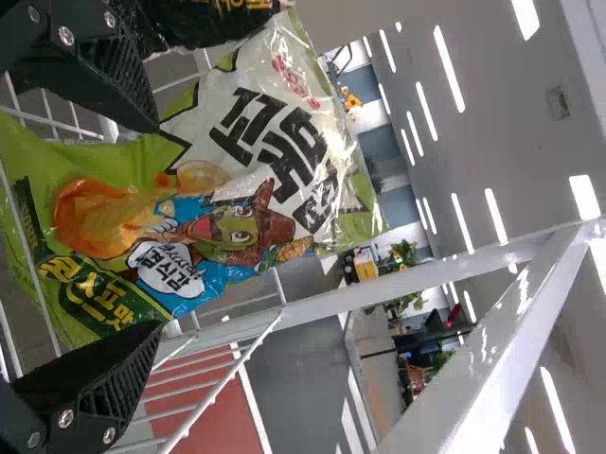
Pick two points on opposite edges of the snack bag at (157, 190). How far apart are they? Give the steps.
True size ≈ 19.7 cm
Opposite edges: (28, 238), (346, 122)
Apparent size = √((346 - 28)² + (238 - 122)²) = 338 px
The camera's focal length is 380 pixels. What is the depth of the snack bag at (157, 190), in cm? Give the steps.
Distance = focal length · true size / apparent size = 380 · 19.7 / 338 = 22.1 cm
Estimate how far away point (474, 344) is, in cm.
11.7
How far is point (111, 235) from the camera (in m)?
0.19
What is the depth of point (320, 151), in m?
0.23
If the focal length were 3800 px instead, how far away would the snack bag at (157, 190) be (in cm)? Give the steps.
Distance = focal length · true size / apparent size = 3800 · 19.7 / 338 = 221.5 cm
